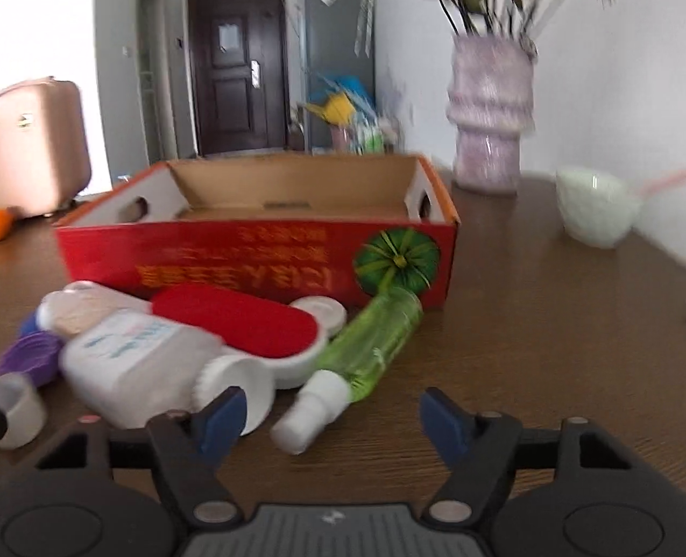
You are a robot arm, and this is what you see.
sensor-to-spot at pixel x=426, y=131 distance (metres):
1.609
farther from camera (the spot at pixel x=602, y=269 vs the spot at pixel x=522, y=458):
spot at pixel x=602, y=269
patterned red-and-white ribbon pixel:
Not in frame
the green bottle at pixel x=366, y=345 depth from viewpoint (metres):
0.215
